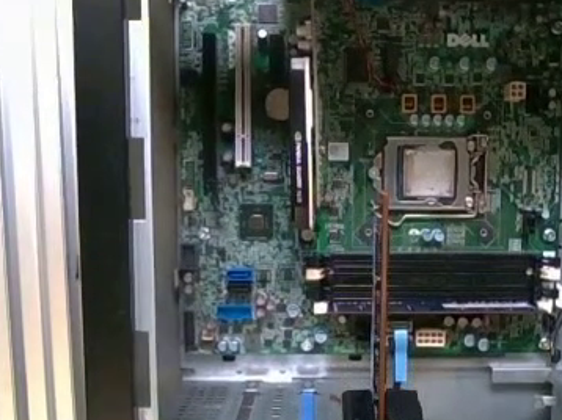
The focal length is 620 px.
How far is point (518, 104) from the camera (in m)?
0.395
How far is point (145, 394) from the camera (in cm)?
25.2
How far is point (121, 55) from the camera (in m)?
0.234
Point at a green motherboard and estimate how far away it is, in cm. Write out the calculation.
Pixel: (460, 77)
Edge pixels: (181, 165), (559, 161)
Size in the image = sqrt((559 - 181)**2 + (165 - 161)**2) = 378 px
Actual size ~ 24.2 cm
Distance = focal length * actual size / size in the image = 620 * 24.2 / 378 = 39.7 cm
